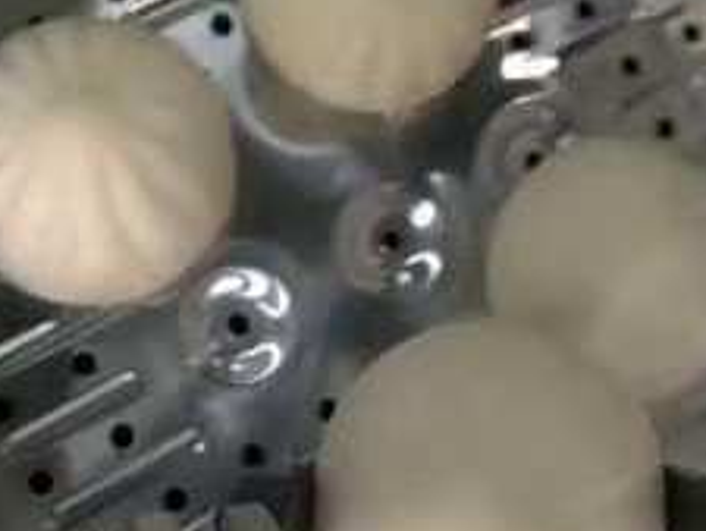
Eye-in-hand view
- Check whether the distance from the camera to the tray at (211, 344) is below 8 inches. Reply YES or NO.
- NO.
- Is the camera more than 20 inches away from the spot at (177, 344)? Reply YES or NO.
- NO.
- Which has more distance from the camera: the spot at (20, 240) or the spot at (265, 124)?
- The spot at (265, 124).
